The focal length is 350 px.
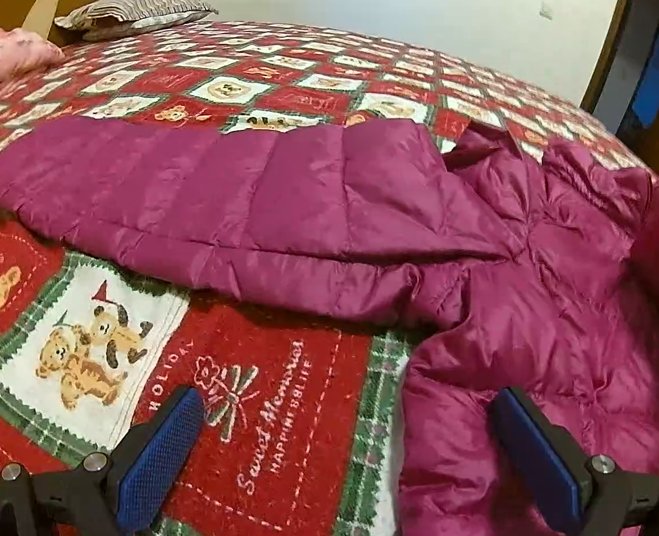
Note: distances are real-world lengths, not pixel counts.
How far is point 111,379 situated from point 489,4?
226.5cm

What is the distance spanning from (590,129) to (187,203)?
890mm

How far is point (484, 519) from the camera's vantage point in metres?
0.07

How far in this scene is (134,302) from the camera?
5.26 inches

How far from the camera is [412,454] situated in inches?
3.79

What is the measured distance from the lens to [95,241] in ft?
0.48

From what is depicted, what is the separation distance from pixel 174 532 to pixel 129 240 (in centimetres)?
12.8

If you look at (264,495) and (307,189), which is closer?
(264,495)

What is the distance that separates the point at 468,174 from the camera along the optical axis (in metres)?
0.21

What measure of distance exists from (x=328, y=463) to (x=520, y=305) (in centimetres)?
10.0

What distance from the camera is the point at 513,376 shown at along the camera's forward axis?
109 mm

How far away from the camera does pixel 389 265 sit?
14.7cm

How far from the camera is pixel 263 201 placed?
0.17 metres

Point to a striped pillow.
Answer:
[139,11]

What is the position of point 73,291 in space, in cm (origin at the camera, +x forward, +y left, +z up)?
(13.0, 11.8, -0.9)

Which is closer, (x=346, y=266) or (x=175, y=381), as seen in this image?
(x=175, y=381)

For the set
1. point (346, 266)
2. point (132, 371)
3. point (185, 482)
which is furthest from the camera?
point (346, 266)

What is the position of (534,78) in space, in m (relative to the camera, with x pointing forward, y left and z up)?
(1.664, -1.237, 1.191)
